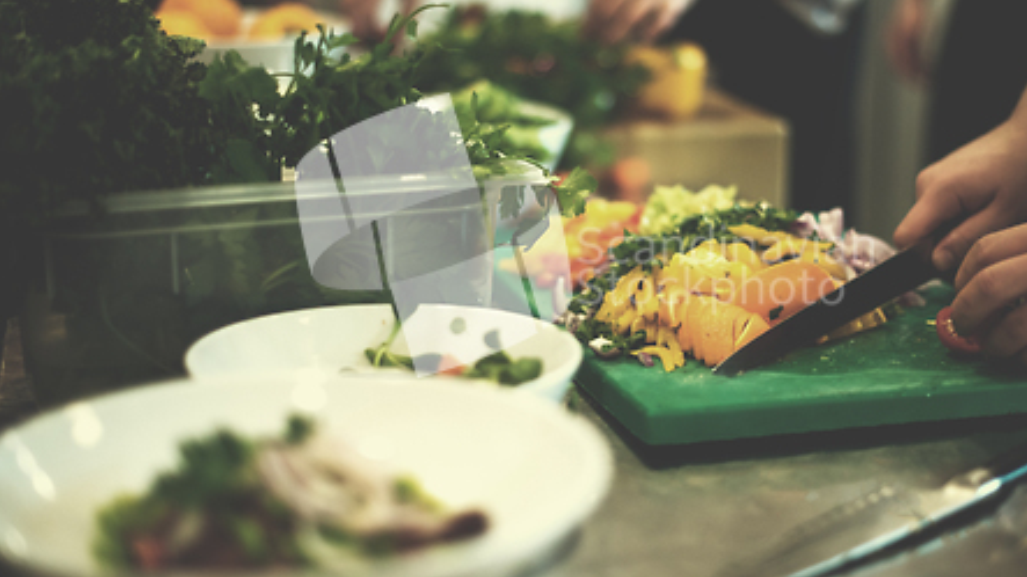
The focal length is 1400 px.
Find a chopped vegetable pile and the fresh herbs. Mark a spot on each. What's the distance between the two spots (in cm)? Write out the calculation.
Chopped vegetable pile: pixel (274, 508), depth ≈ 56.3 cm
Fresh herbs: pixel (534, 68), depth ≈ 160.8 cm
Gap in the image plane ≈ 31.3 cm
Depth gap = 160.8 - 56.3 = 104.5 cm
Total distance = √(gap in the image plane² + depth gap²) = √(31.3² + 104.5²) = 109.1 cm
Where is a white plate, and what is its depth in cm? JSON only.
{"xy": [372, 327], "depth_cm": 80.4}
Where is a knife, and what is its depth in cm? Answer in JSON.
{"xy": [905, 515], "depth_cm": 69.8}
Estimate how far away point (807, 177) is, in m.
2.052
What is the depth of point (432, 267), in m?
0.798
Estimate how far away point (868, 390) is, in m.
0.801
